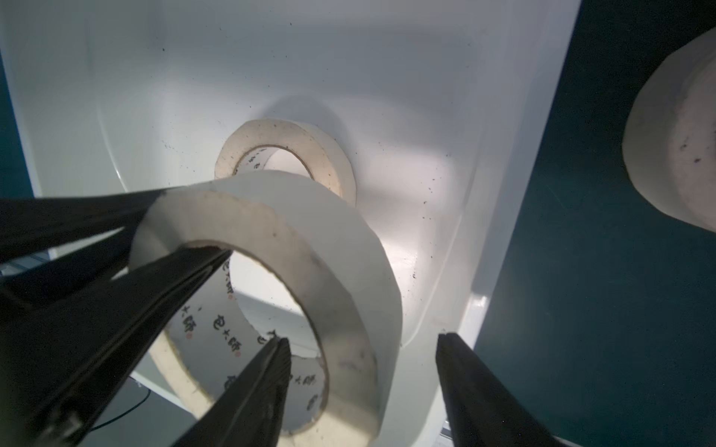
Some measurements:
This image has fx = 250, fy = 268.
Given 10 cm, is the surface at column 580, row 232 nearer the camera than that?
no
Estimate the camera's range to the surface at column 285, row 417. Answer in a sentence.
Measured from the camera, the surface at column 285, row 417 is 10.6 cm away.
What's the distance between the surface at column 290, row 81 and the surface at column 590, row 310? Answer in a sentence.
The actual distance between the surface at column 290, row 81 and the surface at column 590, row 310 is close to 29.0 cm.
